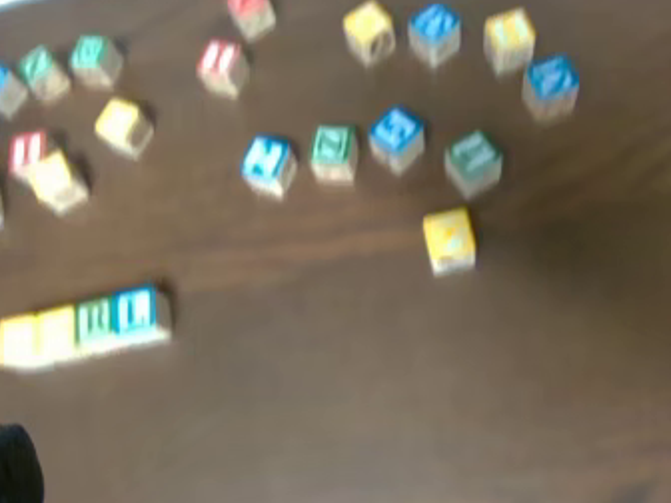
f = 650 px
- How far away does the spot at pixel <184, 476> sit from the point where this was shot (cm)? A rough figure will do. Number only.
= 44
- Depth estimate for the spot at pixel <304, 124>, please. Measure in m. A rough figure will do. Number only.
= 0.52
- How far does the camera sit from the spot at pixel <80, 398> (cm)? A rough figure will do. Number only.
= 48
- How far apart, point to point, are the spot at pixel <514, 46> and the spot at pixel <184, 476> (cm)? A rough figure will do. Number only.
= 39
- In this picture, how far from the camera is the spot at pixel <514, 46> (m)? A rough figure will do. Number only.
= 0.48
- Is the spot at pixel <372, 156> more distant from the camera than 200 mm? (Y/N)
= Y
